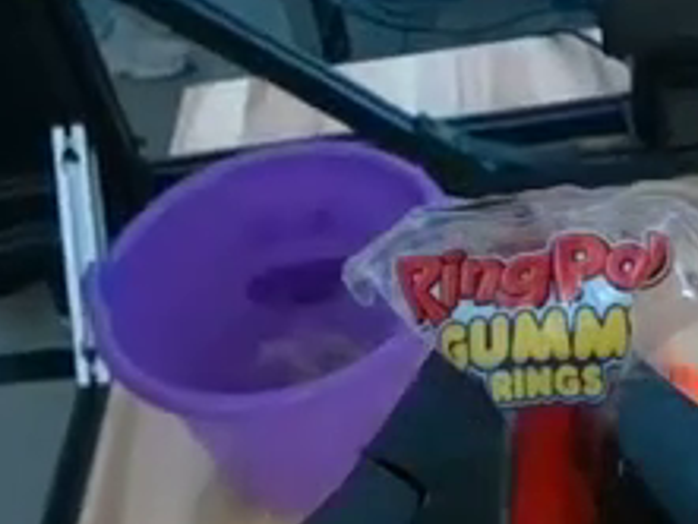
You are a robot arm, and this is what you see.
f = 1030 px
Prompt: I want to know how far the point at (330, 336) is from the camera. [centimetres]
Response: 56.7cm

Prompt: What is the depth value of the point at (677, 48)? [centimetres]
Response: 57.8cm

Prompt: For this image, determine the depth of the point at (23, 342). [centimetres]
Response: 202.0cm

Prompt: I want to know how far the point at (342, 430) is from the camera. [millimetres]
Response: 445mm

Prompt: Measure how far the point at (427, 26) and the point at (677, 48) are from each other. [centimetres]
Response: 175.6cm

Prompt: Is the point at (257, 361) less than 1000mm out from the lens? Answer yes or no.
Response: yes

